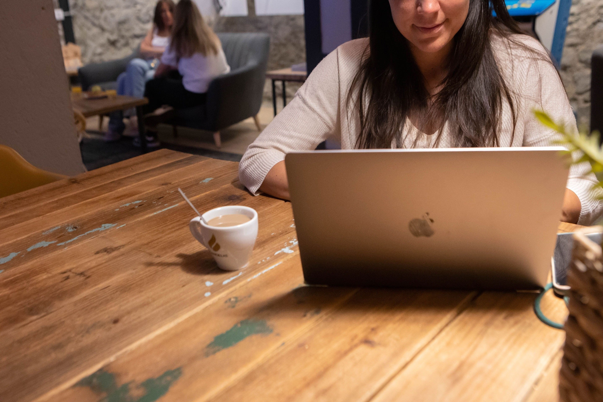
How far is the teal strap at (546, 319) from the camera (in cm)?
59.3
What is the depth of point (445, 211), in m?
0.575
